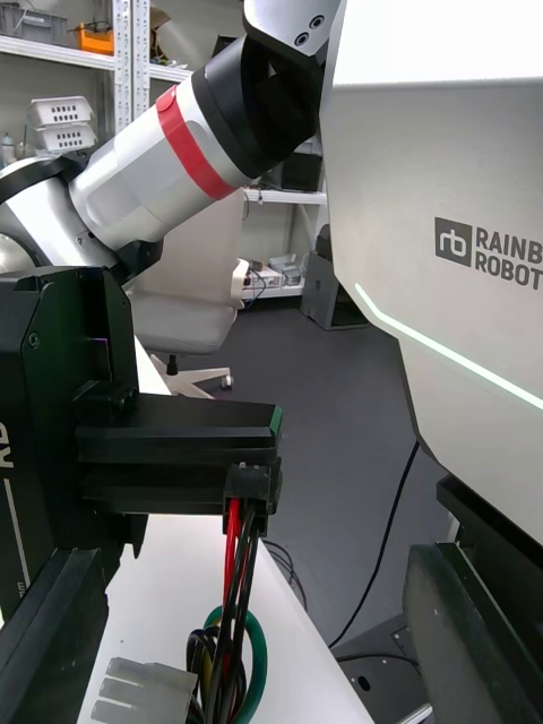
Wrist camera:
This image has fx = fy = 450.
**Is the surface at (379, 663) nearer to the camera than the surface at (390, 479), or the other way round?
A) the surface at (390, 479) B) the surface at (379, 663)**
B

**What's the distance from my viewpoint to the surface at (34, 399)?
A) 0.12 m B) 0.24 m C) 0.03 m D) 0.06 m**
A

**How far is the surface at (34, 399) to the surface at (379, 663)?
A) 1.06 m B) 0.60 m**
A

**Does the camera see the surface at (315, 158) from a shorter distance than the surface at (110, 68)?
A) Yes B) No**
B

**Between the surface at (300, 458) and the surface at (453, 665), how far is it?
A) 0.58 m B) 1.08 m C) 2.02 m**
C

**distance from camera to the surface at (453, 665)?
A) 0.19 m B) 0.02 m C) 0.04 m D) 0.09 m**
D

